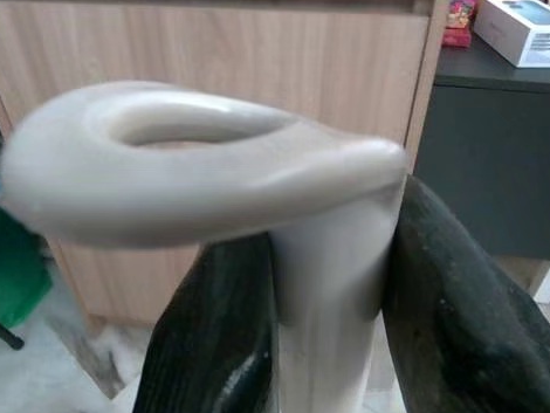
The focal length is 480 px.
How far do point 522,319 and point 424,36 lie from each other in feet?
1.652

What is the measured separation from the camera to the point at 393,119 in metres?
0.572

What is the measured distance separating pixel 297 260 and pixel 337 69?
0.502m

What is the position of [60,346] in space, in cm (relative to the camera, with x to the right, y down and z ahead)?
(-43.5, 28.5, 95.5)

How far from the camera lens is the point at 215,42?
0.544 meters

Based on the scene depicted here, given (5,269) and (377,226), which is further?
(5,269)

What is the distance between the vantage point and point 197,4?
1.712 ft

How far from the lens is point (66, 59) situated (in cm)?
58.4

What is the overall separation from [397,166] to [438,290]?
0.064 ft

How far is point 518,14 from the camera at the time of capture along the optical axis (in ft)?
2.496

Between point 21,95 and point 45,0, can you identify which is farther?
point 21,95

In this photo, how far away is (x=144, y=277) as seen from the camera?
0.831 m

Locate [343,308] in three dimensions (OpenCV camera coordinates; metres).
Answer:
(0.012, 0.017, 0.081)

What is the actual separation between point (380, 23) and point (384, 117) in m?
0.110

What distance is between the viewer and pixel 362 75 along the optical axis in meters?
0.543

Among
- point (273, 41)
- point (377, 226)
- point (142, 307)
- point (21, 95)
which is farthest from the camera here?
point (142, 307)

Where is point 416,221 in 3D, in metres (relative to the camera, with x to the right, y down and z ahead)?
(0.021, 0.002, 0.072)

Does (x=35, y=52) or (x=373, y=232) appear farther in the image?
(x=35, y=52)

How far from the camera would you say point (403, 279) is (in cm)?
7.3

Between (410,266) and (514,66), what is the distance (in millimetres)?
795

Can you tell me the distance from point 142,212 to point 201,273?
0.52 inches

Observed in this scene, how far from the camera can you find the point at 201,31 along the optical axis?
537 mm

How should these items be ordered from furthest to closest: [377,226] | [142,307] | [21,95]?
[142,307], [21,95], [377,226]
